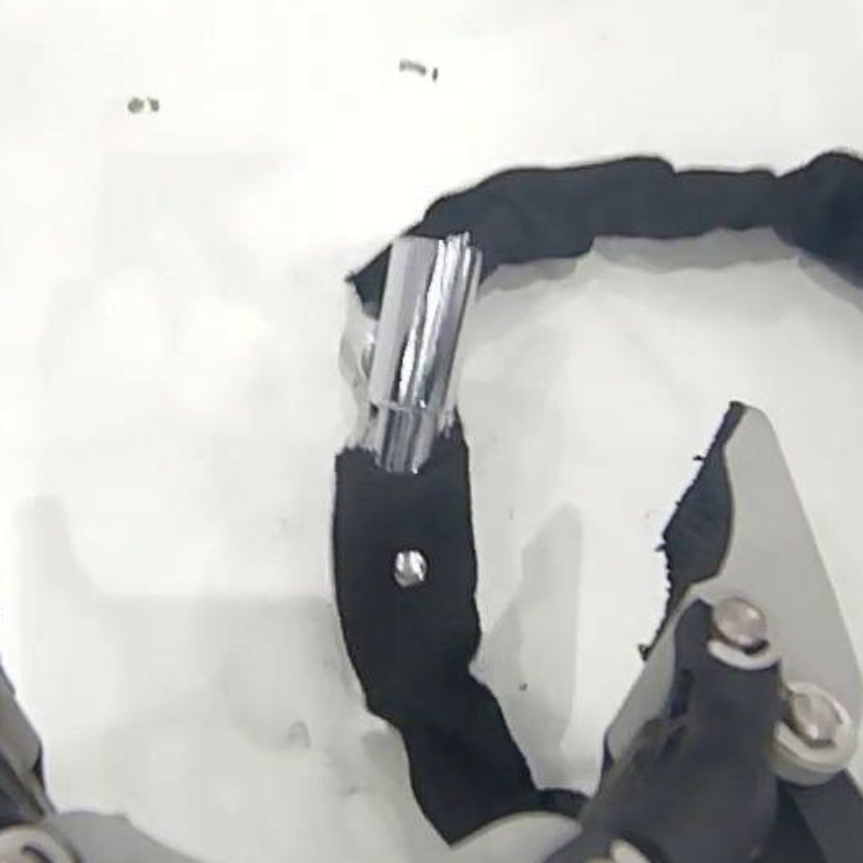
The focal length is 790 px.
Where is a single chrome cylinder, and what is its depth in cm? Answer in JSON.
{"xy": [416, 352], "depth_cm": 15.5}
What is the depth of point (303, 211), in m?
0.210
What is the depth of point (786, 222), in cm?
18.9
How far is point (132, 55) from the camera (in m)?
0.230
